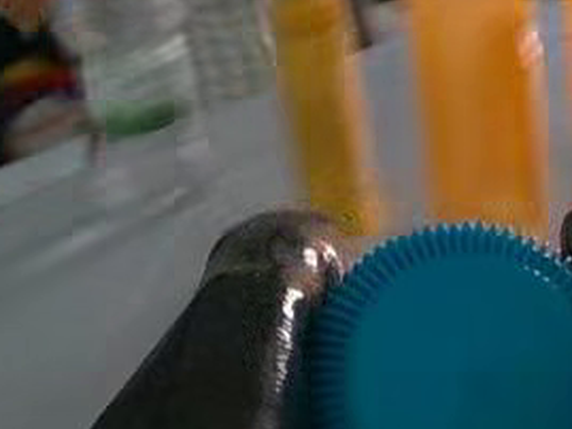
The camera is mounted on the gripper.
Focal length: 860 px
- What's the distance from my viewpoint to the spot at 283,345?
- The spot at 283,345 sits about 7.1cm away.
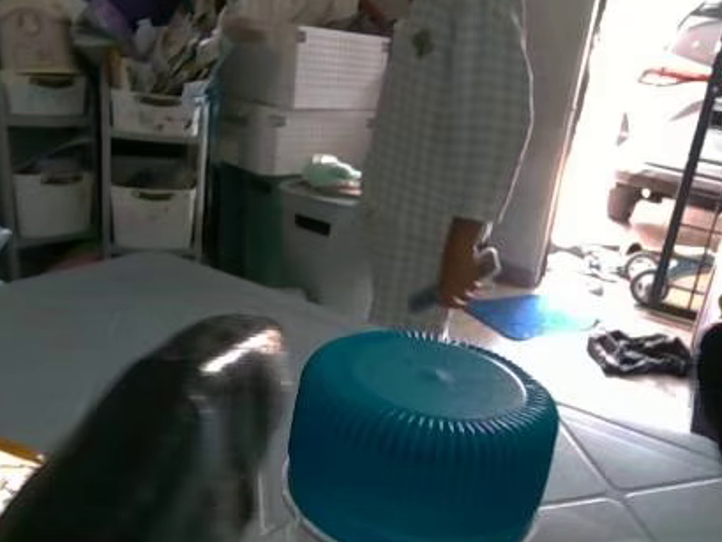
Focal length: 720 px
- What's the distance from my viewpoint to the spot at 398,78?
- The spot at 398,78 sits about 109.1cm away.
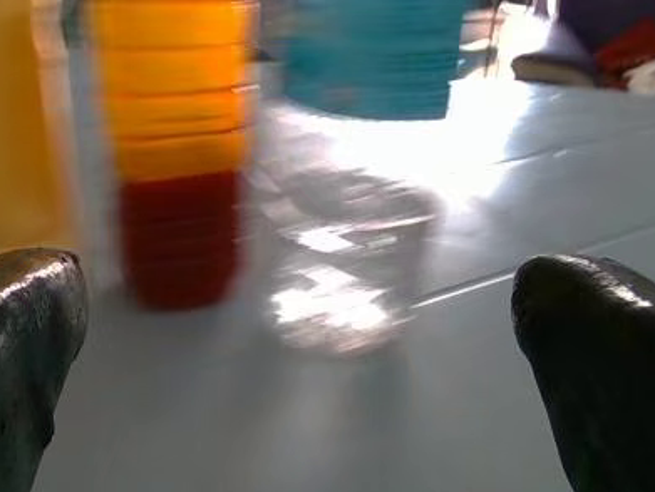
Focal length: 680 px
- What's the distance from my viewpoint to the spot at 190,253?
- The spot at 190,253 sits about 25.8cm away.
